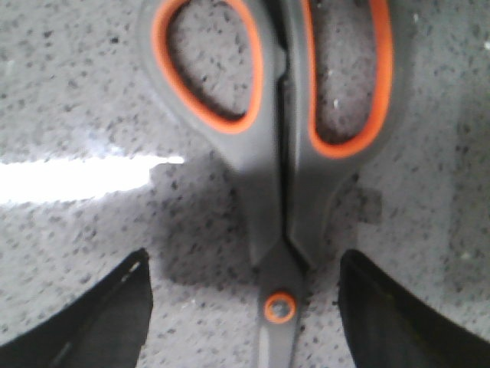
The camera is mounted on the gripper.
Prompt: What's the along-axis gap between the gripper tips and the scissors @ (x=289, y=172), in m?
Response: Approx. 0.016m.

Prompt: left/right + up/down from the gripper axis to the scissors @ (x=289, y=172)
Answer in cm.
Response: Shift 1.3cm right and 2.9cm up.

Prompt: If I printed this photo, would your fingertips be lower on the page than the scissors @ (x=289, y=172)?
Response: Yes.

